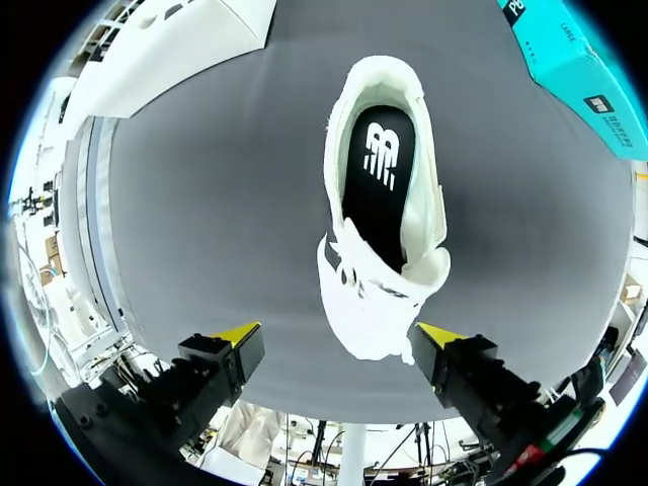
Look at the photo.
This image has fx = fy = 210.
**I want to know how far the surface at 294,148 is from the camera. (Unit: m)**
0.216 m

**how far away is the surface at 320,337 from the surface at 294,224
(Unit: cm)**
16.1 cm

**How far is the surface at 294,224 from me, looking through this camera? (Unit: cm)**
24.1 cm

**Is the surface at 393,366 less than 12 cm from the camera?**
no

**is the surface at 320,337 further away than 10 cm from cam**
yes

